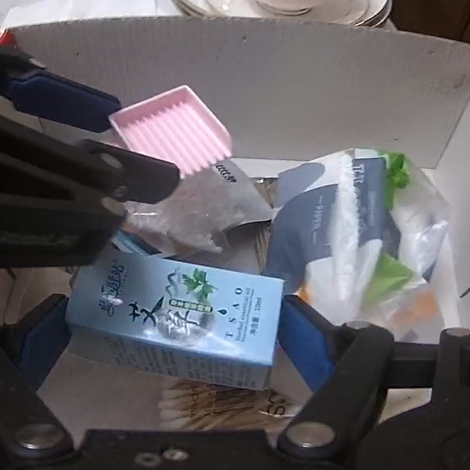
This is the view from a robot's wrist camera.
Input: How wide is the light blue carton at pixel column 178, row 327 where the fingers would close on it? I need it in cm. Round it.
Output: Probably around 4 cm.
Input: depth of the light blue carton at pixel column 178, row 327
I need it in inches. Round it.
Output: About 5 in from the camera.
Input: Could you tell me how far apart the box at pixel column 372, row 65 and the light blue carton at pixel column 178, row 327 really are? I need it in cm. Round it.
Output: Estimated: 19 cm.
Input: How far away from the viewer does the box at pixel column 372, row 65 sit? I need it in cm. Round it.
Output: Looks like 23 cm.
